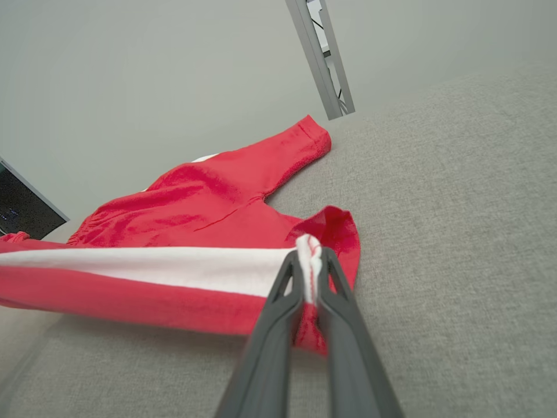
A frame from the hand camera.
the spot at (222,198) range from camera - 0.288 meters
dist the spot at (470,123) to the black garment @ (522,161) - Not in frame
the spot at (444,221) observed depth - 0.164 meters
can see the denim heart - 0
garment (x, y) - (214,197)
